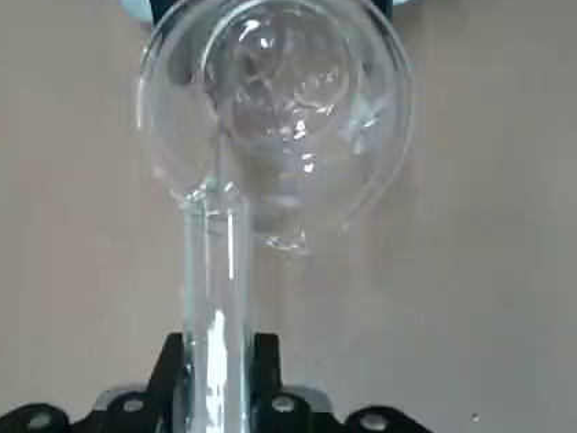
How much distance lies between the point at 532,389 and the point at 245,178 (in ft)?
0.673

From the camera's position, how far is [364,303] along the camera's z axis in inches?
10.93

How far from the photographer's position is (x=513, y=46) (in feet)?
0.763

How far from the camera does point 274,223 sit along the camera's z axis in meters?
0.202

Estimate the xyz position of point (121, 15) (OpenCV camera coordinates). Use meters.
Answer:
(-0.074, -0.089, 0.226)

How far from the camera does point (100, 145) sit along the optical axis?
24.7 centimetres

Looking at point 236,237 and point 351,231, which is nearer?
point 236,237

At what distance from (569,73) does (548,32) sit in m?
0.021

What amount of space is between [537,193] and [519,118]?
0.123ft

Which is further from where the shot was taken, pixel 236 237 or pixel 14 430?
pixel 236 237

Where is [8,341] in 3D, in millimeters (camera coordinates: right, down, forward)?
(-154, 69, 287)

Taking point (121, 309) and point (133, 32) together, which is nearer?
point (133, 32)

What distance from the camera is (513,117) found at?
0.244 meters

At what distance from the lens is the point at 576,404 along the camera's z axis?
0.983 feet

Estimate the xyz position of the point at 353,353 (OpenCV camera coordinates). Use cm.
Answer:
(3.4, 7.2, 28.8)

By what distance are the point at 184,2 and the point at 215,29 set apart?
0.022 meters

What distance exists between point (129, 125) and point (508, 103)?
0.173 metres

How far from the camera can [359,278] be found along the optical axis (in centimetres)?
27.3

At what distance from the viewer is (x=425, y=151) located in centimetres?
24.9

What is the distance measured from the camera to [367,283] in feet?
0.898

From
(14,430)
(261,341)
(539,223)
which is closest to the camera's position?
(14,430)

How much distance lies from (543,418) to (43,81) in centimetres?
31.1

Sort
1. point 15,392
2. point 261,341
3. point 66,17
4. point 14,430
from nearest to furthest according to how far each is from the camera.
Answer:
point 14,430, point 261,341, point 66,17, point 15,392
